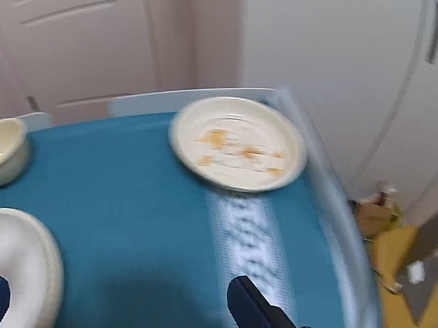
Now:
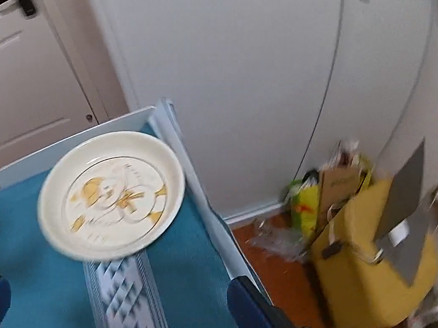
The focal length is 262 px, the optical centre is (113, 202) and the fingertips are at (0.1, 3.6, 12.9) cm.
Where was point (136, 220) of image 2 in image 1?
[258, 170]
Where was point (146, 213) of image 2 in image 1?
[266, 167]
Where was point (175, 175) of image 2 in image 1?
[295, 146]
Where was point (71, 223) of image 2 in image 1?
[198, 157]
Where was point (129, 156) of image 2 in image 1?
[252, 121]
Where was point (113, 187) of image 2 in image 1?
[237, 141]
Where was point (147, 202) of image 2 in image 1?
[267, 159]
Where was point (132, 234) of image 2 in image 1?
[254, 179]
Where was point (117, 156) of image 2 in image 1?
[241, 118]
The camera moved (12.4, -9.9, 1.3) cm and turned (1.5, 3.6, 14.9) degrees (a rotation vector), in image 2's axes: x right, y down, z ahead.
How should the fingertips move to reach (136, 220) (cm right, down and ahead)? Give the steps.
In image 1: (258, 170)
Lens distortion: too large to triangulate
Depth ≈ 28.9 cm
Right of the camera = (x − centre x) × depth / focal length = (136 − 113) × 28.9 / 262 = 2.5 cm
Down from the camera = (y − centre y) × depth / focal length = (220 − 202) × 28.9 / 262 = 2.0 cm
Offset = (right, down, depth) − fingertips = (2.5, 2.0, 28.9) − (0.1, 3.6, 12.9) = (2.4, -1.6, 16.0) cm
Would the fingertips close on that exact spot? no
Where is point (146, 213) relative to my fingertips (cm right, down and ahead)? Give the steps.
In image 1: (266, 167)
Lens distortion: too large to triangulate
Depth ≈ 29.1 cm
Right of the camera = (x − centre x) × depth / focal length = (146 − 113) × 29.1 / 262 = 3.7 cm
Down from the camera = (y − centre y) × depth / focal length = (213 − 202) × 29.1 / 262 = 1.2 cm
Offset = (right, down, depth) − fingertips = (3.7, 1.2, 29.1) − (0.1, 3.6, 12.9) = (3.6, -2.4, 16.2) cm
Would the fingertips close on that exact spot? no
